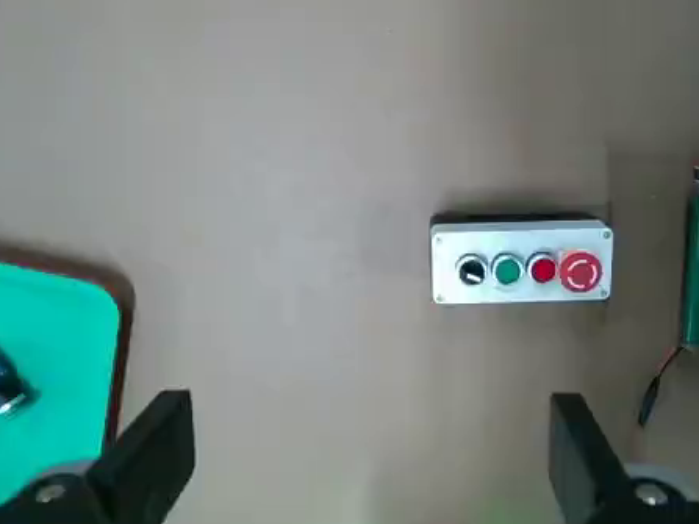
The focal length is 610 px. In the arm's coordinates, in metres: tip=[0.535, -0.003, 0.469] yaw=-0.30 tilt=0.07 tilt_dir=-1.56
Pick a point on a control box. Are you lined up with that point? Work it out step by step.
Control box: at (501, 260)
Spot straight below the gripper: (397, 166)
Gap right in the picture ≈ 0.097 m
Gap up in the picture ≈ -0.079 m
Picture right, in the arm's axes = (cos(yaw), sin(yaw)) = (cos(-0.30), sin(-0.30)) = (0.955, -0.296)
Picture up, in the arm's axes = (-sin(yaw), cos(yaw)) = (0.296, 0.955)
Move = gap right * picture right + gap up * picture up = 0.097 * (0.955, -0.296) + (-0.079) * (0.296, 0.955) = (0.069, -0.104) m
Target = tip + move = (0.535, -0.003) + (0.069, -0.104) = (0.604, -0.107) m
Length of the move = sqrt(0.069^2 + (-0.104)^2) = 0.125 m
Lined up (within 0.02 m)? 0.125 >= 0.02, so no
